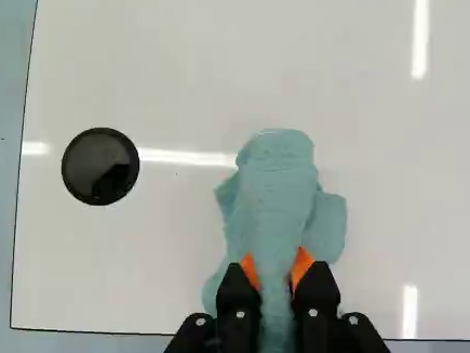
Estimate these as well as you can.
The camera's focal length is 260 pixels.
Input: Estimate the camera's range to the black round inset @ (x=99, y=164). Give it in mm.
Output: 292 millimeters
Input: The black round inset @ (x=99, y=164) — how wide is it in reality? Give it in mm.
Output: 89 millimeters
